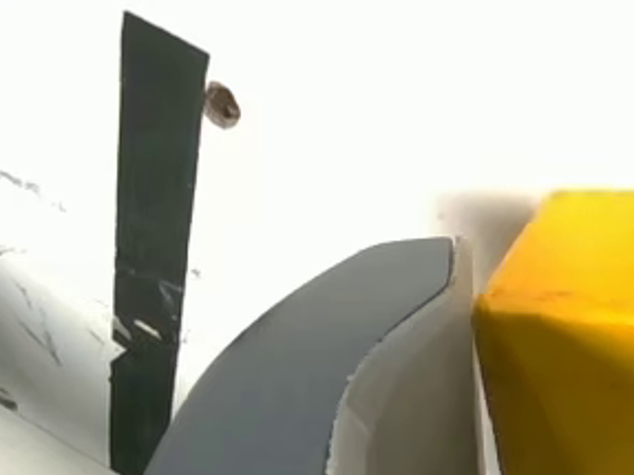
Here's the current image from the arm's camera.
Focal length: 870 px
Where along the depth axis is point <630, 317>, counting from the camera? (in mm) 108 millimetres.
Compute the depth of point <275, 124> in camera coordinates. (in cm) 17.6 centimetres.
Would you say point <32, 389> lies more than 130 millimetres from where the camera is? Yes.
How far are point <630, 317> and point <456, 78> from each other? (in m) 0.059 metres.
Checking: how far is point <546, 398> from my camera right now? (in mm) 118 millimetres.
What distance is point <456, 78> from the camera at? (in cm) 15.1 centimetres.
